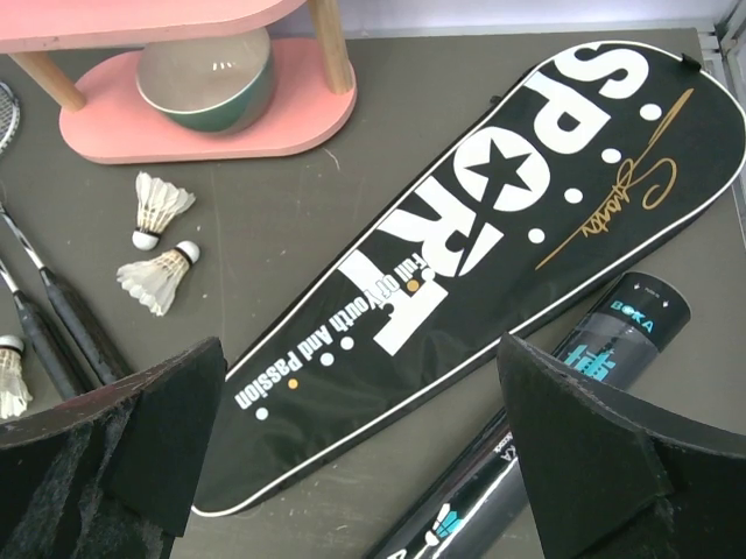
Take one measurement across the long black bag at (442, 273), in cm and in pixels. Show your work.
Actual size: about 17.9 cm
Edge pixels: (393, 203), (494, 348)
Size in pixels = sqrt((494 - 393)^2 + (348 - 203)^2) = 177 px
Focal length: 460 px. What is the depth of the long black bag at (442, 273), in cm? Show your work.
Depth = focal length * actual size / size in pixels = 460 * 17.9 / 177 = 46.5 cm
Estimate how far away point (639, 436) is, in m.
0.07
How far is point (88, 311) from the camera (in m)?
0.50
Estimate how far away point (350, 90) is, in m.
0.55
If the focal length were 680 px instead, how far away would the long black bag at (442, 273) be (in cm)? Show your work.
Depth = focal length * actual size / size in pixels = 680 * 17.9 / 177 = 68.8 cm
